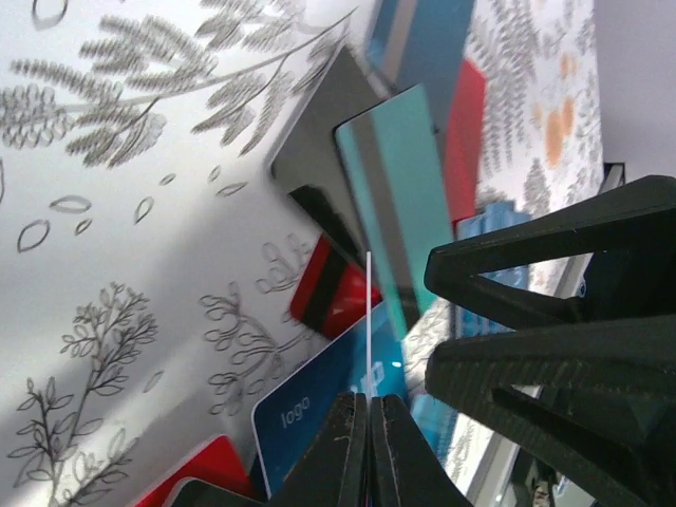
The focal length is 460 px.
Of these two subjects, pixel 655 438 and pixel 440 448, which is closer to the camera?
pixel 655 438

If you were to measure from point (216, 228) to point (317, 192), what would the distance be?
0.036m

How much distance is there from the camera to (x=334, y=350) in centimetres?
14.8

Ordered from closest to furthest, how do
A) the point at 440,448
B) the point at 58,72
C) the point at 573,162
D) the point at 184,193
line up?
1. the point at 58,72
2. the point at 184,193
3. the point at 440,448
4. the point at 573,162

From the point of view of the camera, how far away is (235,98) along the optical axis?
117mm

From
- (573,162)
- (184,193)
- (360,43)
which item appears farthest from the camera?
(573,162)

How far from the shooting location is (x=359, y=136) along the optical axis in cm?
14.8

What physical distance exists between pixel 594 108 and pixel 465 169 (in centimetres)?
28.2

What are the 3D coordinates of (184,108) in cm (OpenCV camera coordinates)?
(-3.5, -3.4, 10.7)

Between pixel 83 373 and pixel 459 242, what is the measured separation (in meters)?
0.105

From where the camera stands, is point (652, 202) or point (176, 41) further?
point (652, 202)

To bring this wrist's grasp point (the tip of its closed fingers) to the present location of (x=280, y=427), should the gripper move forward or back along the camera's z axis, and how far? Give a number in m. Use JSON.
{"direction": "forward", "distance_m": 0.036}

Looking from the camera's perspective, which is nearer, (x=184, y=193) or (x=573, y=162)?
(x=184, y=193)

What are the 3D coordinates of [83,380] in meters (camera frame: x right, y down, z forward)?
(-0.052, 0.026, 0.095)

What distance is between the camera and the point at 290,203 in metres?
0.134

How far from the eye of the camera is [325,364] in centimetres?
14.5

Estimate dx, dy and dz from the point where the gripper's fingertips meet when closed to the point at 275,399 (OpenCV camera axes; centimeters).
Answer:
(-2.4, 0.7, 3.5)

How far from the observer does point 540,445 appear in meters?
0.111

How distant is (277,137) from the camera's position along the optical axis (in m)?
0.129

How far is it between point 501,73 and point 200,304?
8.19 inches

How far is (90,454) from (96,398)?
0.012m

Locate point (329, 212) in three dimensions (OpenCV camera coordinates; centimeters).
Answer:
(-0.3, -1.3, 14.4)

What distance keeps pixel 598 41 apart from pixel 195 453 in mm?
524

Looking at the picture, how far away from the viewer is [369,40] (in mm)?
154

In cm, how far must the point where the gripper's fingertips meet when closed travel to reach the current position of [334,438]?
2.5

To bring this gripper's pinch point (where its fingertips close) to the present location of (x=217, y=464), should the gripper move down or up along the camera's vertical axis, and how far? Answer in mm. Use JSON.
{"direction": "down", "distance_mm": 20}

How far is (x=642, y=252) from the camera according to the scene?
133 millimetres
